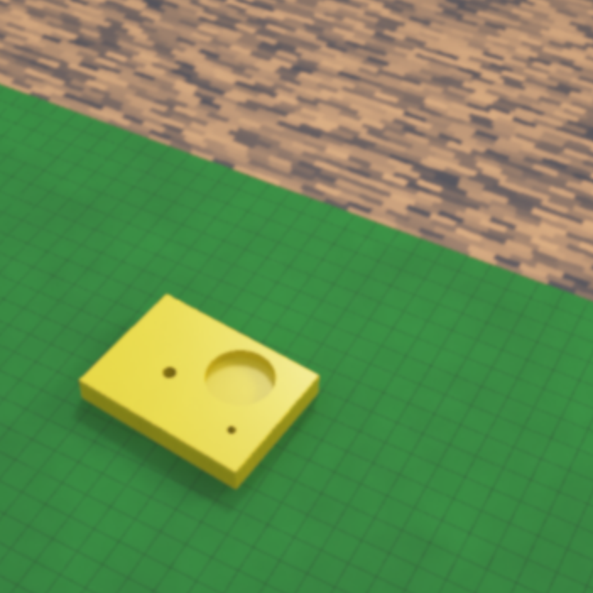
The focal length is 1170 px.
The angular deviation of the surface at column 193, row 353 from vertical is 90°.
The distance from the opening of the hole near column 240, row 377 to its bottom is 0.006 m.
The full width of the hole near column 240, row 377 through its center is 0.034 m.
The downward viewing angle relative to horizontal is 47°.
